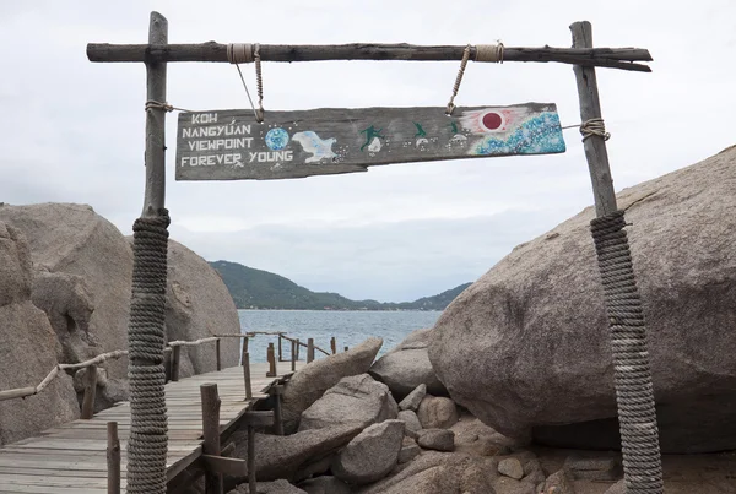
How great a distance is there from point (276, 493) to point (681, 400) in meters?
6.56

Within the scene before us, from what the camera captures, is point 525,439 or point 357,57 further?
point 525,439

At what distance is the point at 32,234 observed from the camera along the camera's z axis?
1441 centimetres

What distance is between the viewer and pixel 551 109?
16.2ft

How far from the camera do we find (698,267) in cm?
691

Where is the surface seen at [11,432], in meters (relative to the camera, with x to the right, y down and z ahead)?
(-4.78, 2.48, 7.92)

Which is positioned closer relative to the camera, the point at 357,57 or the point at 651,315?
the point at 357,57

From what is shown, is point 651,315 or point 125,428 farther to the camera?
point 125,428

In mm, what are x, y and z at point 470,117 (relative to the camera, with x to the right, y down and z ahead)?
(843, -1070, 4859)

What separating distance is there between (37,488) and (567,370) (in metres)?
6.47

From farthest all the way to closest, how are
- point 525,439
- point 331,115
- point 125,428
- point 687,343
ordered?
point 525,439 > point 125,428 > point 687,343 > point 331,115

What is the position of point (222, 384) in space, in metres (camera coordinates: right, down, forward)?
(-3.20, 3.02, 12.98)

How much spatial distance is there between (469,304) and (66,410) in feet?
21.5

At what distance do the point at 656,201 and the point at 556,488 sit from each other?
4420 mm

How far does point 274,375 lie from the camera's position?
45.2 feet

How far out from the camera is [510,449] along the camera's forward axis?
34.8 feet

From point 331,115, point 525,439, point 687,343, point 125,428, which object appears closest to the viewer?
point 331,115

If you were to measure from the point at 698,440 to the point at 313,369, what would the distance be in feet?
26.8

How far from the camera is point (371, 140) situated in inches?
188

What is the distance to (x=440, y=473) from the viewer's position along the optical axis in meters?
9.29

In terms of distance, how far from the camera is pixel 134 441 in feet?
14.7

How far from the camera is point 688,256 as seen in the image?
7.04m

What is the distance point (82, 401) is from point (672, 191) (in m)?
9.86
